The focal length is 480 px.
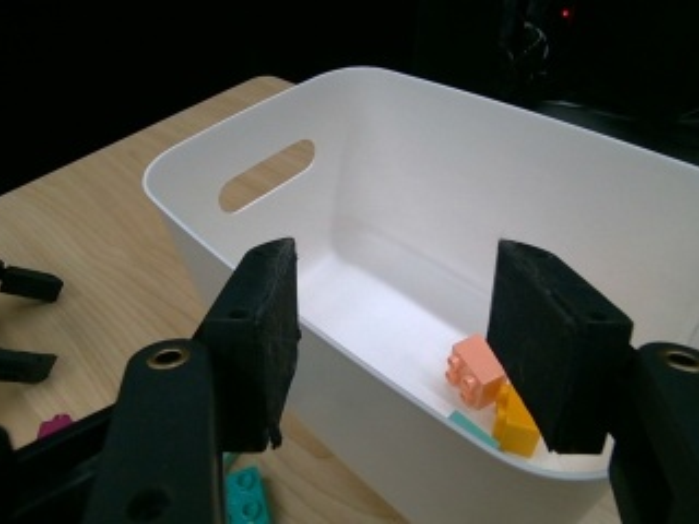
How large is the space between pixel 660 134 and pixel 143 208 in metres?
1.808

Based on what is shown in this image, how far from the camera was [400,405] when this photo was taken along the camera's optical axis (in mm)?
152

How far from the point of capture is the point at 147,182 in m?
0.241

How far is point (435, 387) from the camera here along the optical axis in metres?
0.309

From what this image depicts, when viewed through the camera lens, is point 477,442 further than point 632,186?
No

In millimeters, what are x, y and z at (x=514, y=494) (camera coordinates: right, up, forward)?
(50, -70, 142)

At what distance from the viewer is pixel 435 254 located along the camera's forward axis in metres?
0.373

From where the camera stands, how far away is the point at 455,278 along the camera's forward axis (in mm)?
364

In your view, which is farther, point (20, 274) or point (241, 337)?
point (20, 274)

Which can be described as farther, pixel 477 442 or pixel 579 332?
pixel 477 442

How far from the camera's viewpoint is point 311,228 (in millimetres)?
376

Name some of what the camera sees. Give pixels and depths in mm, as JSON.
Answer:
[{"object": "peach studded brick", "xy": [475, 372], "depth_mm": 277}, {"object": "orange brick", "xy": [512, 426], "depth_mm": 253}]

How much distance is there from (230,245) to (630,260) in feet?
0.801

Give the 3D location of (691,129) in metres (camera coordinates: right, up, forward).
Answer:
(1.221, 0.472, 1.663)

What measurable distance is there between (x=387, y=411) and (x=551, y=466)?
0.512 ft

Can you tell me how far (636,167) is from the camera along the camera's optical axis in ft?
0.766

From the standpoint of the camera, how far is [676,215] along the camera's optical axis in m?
0.229

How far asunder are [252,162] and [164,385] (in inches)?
10.30
